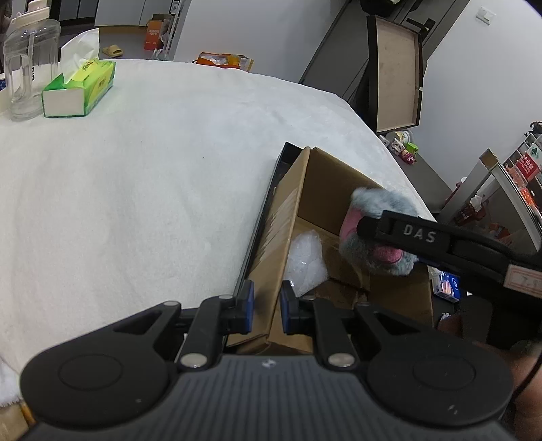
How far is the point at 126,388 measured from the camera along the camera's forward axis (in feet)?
0.142

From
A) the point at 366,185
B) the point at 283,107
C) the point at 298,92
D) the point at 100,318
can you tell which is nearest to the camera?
the point at 100,318

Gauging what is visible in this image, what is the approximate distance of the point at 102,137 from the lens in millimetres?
286

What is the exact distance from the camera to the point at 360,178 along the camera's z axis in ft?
0.848

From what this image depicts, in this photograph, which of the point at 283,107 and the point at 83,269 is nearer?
the point at 83,269

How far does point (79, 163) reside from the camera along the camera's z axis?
9.72 inches

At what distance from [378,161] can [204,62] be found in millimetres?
1014

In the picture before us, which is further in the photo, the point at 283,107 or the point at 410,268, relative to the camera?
the point at 283,107

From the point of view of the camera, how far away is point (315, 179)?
270 mm

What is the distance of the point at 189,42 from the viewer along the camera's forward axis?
1111mm

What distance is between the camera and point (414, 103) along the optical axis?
818 mm

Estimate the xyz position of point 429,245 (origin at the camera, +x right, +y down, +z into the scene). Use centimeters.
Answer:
(8.2, 1.0, 10.8)

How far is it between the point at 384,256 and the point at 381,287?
0.103 m

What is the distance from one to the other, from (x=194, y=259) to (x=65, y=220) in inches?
5.87

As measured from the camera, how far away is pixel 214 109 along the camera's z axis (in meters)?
0.422

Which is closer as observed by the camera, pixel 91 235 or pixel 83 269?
pixel 83 269

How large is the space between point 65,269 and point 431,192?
903 millimetres

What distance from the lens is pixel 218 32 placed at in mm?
1111

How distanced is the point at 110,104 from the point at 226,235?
32.1cm

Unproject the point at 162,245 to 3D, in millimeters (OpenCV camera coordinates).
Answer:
(-104, 19, 233)

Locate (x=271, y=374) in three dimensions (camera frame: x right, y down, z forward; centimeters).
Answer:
(0.1, 3.6, 5.4)

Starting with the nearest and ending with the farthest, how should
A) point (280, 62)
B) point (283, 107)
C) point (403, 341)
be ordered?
point (403, 341) < point (283, 107) < point (280, 62)

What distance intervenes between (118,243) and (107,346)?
0.613ft
